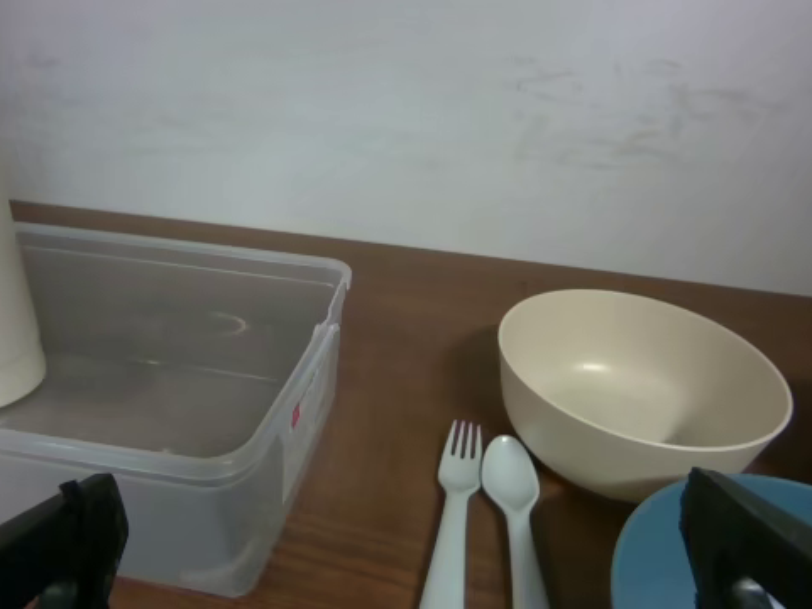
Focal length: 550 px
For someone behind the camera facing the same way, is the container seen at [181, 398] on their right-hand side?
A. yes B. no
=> B.
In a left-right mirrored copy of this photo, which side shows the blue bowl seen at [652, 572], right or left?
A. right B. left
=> B.
